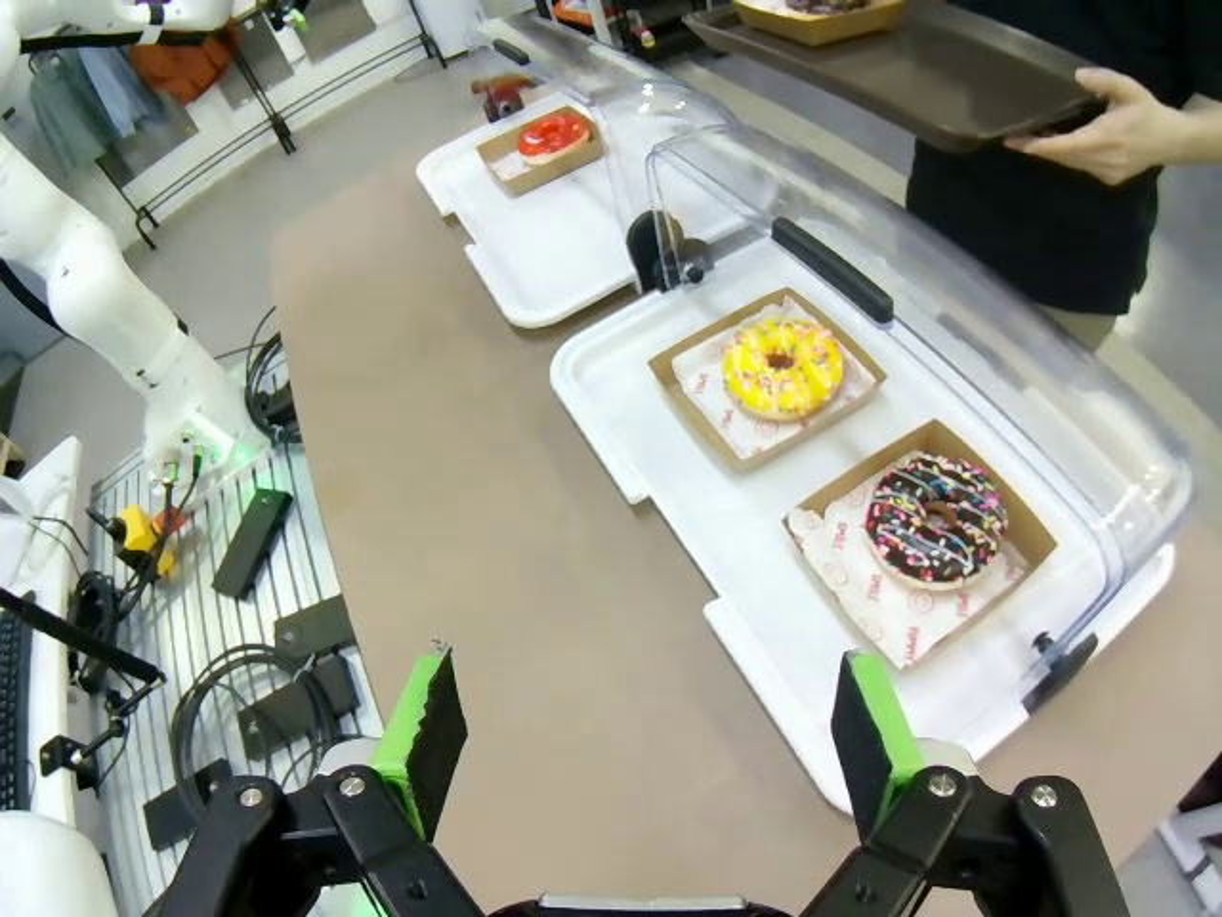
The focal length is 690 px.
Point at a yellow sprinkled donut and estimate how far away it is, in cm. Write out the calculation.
Location: (783, 367)
Edges: (724, 370), (842, 370)
Apparent span = 842 - 724 = 118 px
Physical span ≈ 9.2 cm
Depth = focal length · physical span / apparent span = 690 · 9.2 / 118 = 53.8 cm
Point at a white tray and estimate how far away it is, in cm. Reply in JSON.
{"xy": [787, 635], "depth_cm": 43.7}
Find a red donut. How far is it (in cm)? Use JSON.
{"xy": [554, 134], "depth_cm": 80.6}
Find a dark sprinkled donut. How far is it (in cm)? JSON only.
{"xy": [936, 516], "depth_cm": 41.7}
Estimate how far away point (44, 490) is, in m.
0.937
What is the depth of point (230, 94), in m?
2.882
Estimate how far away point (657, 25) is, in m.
2.694
